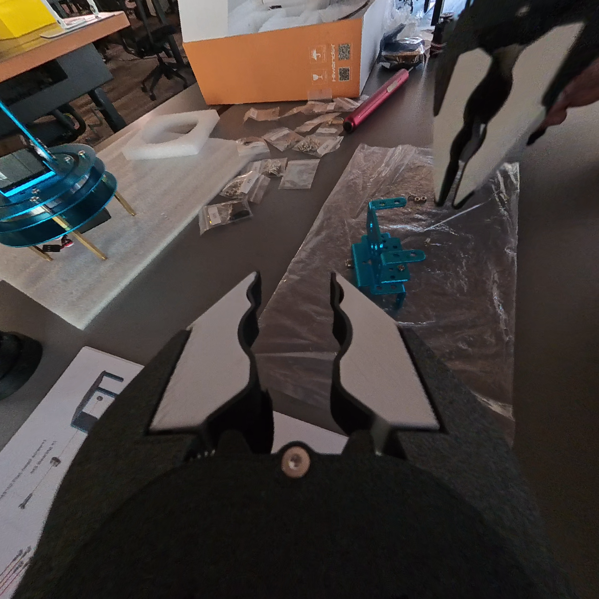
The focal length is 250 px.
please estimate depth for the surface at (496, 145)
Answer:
around 16.2 centimeters
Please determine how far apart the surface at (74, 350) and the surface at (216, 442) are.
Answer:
around 23.0 centimeters
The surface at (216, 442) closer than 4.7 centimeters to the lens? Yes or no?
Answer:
no
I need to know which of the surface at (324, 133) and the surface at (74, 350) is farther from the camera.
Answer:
the surface at (324, 133)
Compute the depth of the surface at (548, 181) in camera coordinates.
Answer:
around 24.1 centimeters
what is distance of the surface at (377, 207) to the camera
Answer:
around 17.5 centimeters
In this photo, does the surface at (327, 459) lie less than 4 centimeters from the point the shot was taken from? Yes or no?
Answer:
no
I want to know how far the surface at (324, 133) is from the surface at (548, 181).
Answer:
around 25.9 centimeters
